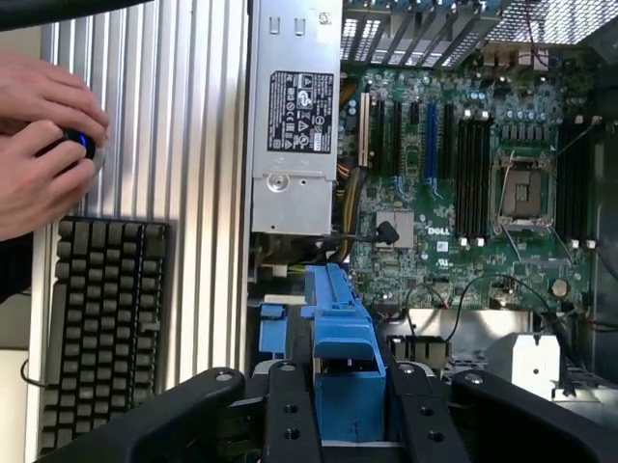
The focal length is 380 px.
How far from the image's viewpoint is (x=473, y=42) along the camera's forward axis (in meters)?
0.388

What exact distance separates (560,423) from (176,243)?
0.440 meters

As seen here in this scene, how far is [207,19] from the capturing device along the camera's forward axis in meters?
0.468

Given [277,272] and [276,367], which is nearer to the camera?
[276,367]

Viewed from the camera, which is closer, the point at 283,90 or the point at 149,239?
the point at 283,90

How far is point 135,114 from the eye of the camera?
0.465 meters

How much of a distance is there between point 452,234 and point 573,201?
0.508 feet

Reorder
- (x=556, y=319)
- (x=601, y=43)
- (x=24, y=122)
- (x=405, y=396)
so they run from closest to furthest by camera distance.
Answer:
(x=405, y=396) < (x=24, y=122) < (x=601, y=43) < (x=556, y=319)

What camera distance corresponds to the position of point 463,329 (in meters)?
0.470

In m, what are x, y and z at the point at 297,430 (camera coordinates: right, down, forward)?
(-0.002, 0.041, 0.078)

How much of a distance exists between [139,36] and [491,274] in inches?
20.61

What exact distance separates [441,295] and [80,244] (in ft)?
1.400

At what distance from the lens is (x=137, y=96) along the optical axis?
0.465 m

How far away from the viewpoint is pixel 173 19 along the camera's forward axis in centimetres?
46.8

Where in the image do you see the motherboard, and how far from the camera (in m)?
(463, 174), 0.455 m

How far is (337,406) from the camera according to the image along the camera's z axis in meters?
0.109

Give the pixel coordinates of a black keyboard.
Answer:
(101,319)

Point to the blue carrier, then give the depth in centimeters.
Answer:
[343, 329], 11.7 centimeters

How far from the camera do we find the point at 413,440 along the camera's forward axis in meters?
0.076

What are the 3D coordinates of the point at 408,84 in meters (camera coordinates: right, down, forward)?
(0.120, -0.182, 0.454)
